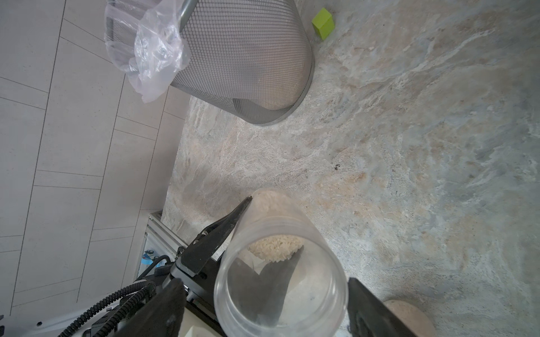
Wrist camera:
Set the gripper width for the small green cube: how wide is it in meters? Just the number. 0.044
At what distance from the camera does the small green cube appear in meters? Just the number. 0.370
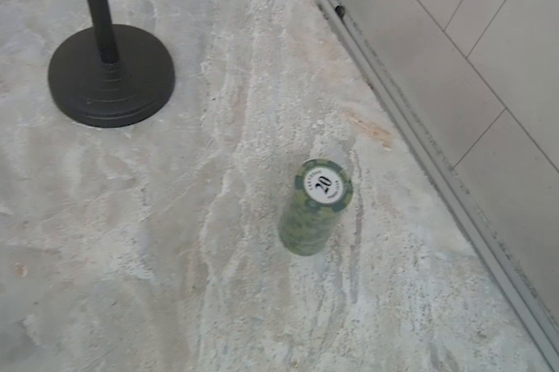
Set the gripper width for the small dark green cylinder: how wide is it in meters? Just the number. 0.034
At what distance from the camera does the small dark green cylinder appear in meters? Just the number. 0.270
